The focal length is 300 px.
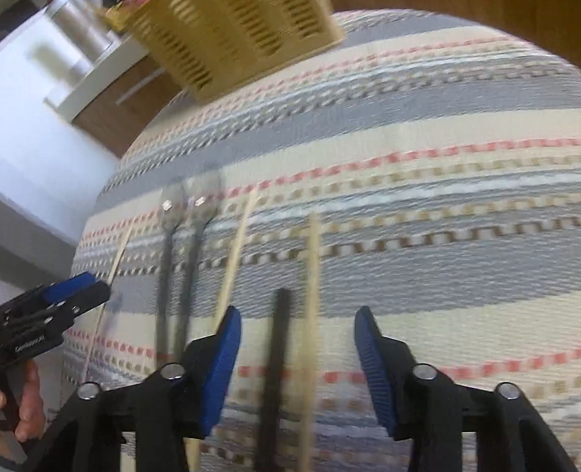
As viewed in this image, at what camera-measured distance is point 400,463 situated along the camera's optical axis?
0.333ft

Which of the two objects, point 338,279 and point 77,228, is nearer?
point 338,279

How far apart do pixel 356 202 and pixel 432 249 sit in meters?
0.05

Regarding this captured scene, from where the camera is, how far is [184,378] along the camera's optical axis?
0.07 metres

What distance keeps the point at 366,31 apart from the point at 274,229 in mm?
234

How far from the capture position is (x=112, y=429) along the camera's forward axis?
60mm

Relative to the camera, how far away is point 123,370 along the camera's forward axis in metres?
0.20

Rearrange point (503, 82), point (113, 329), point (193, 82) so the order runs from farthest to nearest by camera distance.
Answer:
point (193, 82), point (113, 329), point (503, 82)

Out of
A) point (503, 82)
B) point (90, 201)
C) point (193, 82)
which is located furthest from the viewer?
point (90, 201)

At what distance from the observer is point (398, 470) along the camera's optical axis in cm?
10.0

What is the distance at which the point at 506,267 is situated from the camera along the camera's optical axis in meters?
0.12

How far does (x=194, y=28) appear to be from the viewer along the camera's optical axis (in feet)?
0.74

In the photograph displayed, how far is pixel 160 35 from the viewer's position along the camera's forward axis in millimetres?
226

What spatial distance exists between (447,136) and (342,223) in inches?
3.53

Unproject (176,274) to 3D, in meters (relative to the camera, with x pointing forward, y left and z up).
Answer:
(0.214, 0.088, -0.029)

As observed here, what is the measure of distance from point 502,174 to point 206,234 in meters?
0.20

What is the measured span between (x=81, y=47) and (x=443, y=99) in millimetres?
677

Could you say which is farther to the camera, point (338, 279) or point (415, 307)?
point (338, 279)

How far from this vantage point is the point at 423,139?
0.17 meters

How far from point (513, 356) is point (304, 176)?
166 millimetres

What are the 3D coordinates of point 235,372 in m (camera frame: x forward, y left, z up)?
(0.160, 0.033, -0.080)

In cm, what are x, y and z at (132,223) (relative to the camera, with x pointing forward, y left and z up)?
(27.8, 16.5, 1.4)

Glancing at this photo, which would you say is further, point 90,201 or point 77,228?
point 90,201
